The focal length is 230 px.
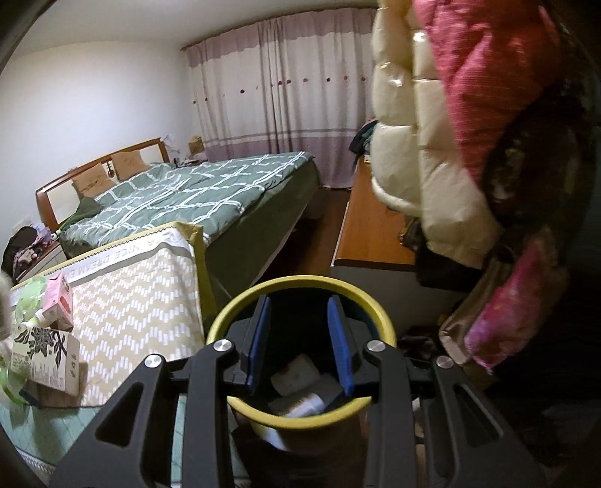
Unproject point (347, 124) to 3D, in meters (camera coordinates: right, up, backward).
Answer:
(0.607, 1.476, -2.509)

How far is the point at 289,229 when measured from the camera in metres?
1.54

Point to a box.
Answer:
(45, 355)

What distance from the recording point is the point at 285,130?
276.4 centimetres

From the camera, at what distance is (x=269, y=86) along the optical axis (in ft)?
8.19

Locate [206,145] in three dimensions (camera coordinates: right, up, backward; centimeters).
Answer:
(-142.3, 154.1, -314.0)

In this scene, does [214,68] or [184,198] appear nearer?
[184,198]

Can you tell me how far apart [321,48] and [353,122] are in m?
1.10

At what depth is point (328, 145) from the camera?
2675mm

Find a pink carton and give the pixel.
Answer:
(58, 300)

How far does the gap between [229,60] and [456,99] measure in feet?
11.60

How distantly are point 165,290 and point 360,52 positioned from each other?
10.183ft

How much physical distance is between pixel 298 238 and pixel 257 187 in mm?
775

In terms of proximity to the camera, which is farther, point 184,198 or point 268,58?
point 268,58

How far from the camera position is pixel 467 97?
0.12 m

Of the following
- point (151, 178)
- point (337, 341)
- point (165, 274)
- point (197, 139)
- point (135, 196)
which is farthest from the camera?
point (197, 139)

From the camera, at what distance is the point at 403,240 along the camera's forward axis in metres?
0.64

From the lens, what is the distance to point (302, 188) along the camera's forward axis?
1786mm

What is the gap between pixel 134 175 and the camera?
2055 millimetres
